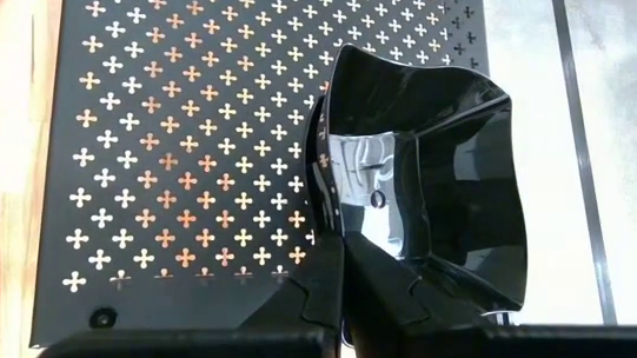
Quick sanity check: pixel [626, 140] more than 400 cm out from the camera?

nope

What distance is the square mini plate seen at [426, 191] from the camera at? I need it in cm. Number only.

16.1

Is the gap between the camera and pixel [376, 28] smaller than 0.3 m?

yep

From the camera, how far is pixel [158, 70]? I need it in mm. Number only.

162

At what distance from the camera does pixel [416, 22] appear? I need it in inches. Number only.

8.3

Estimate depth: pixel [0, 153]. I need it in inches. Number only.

9.9

